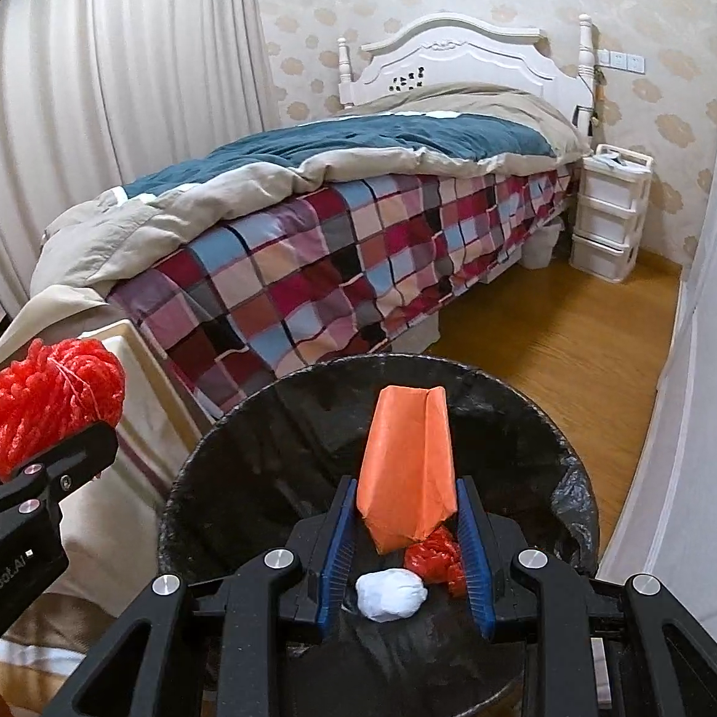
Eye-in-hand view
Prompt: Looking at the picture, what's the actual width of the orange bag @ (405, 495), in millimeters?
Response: Looks like 29 mm.

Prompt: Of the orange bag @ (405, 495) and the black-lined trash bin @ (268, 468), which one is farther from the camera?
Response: The black-lined trash bin, by depth.

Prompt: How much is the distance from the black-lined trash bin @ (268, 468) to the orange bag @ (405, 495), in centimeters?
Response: Roughly 20.9 cm.

